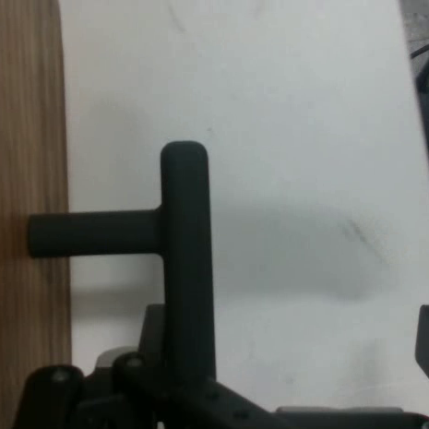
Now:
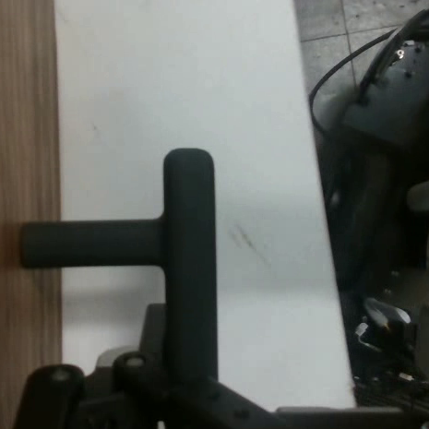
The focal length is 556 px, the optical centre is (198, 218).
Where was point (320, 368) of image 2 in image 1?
out of view
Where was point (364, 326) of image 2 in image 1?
hidden
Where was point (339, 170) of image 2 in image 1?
hidden
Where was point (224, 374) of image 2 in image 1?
[340, 365]
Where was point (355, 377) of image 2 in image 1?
hidden
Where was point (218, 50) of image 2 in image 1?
[327, 52]
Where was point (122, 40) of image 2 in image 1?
[235, 45]
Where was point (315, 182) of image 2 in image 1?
[425, 176]
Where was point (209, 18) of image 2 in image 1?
[319, 22]
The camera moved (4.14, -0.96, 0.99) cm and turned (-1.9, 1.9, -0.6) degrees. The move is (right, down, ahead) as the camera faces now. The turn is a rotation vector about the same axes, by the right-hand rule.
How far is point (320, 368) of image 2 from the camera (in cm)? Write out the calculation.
Match in image 1: out of view, so can't triangulate
Depth by eye ≈ 23.6 cm
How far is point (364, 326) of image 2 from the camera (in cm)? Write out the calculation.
Match in image 1: hidden, so can't triangulate
Depth by eye ≈ 61.5 cm
